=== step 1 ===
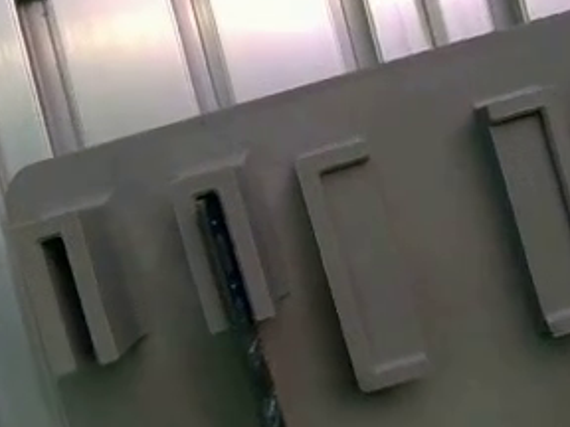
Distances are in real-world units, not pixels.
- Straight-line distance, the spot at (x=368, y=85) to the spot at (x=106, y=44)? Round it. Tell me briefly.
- Close to 3 in.
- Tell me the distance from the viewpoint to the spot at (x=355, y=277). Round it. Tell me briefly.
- Roughly 7 in from the viewpoint.
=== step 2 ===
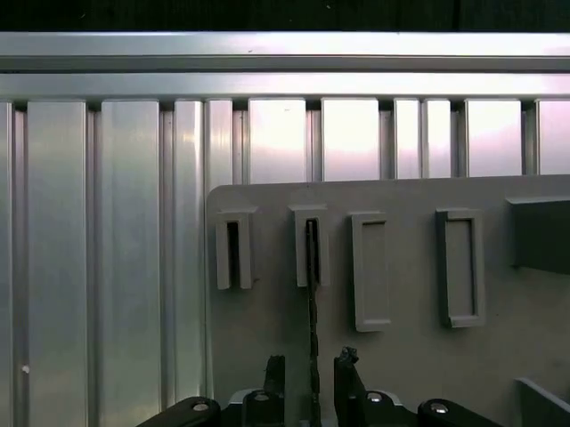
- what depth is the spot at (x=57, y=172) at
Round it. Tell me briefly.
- 7 in, roughly.
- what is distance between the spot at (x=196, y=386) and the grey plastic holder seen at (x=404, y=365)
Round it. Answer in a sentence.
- My estimate is 4 in.
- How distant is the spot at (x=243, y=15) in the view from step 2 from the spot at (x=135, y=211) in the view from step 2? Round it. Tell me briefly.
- Around 37 in, point to point.
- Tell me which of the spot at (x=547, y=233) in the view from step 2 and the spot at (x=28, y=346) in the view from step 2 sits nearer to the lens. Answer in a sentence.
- The spot at (x=547, y=233) in the view from step 2 is nearer the lens.
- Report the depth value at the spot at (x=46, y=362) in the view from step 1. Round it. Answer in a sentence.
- The depth is 8 in.
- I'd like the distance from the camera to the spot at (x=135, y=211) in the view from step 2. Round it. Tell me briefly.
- Around 7 in.
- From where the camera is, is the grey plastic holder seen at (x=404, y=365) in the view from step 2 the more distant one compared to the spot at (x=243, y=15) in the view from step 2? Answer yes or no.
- no
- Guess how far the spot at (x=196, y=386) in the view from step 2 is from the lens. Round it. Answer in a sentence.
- Its depth is about 7 in.
